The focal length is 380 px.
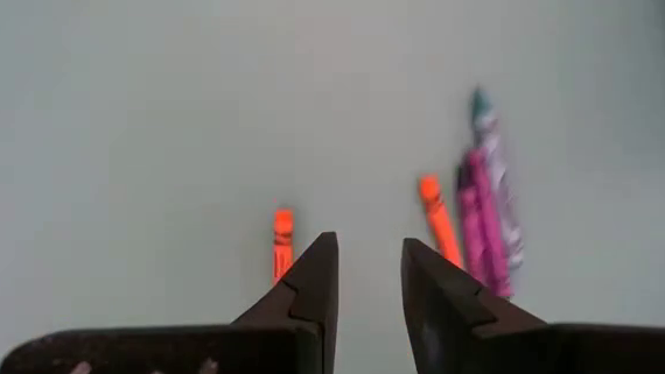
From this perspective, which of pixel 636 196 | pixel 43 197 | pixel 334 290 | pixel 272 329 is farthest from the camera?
pixel 636 196

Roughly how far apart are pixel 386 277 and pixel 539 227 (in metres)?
0.08

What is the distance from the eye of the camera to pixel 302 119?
17.6 cm

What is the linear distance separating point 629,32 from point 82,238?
0.28 metres

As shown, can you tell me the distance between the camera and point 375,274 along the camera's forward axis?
182mm

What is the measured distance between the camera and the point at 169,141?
171 mm

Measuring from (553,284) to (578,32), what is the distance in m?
0.13

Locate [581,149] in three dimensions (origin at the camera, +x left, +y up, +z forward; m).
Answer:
(-0.127, 0.019, 0.189)

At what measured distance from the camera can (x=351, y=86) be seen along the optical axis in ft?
0.58

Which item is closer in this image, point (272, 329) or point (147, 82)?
point (272, 329)

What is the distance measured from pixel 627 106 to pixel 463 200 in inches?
3.96

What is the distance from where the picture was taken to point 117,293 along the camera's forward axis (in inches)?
6.79

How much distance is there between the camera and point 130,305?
0.17 meters

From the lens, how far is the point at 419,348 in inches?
3.43

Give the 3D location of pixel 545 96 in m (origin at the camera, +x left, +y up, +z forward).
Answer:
(-0.106, 0.045, 0.186)

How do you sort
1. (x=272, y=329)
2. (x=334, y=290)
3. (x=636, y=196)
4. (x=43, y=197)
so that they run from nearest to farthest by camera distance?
1. (x=272, y=329)
2. (x=334, y=290)
3. (x=43, y=197)
4. (x=636, y=196)

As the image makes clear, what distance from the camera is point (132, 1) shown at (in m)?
0.17

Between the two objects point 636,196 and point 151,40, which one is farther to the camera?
point 636,196

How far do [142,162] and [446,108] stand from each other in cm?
14.2

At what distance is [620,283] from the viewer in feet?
0.64

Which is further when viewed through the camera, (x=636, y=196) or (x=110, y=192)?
(x=636, y=196)

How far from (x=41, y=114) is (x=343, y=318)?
0.16 meters

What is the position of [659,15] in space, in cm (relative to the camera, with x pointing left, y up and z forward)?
(-16.7, 8.7, 18.9)
